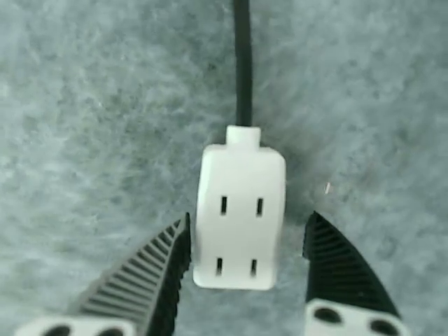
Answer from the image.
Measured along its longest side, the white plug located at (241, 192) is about 5.7 centimeters.
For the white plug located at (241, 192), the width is 3.0 centimeters.
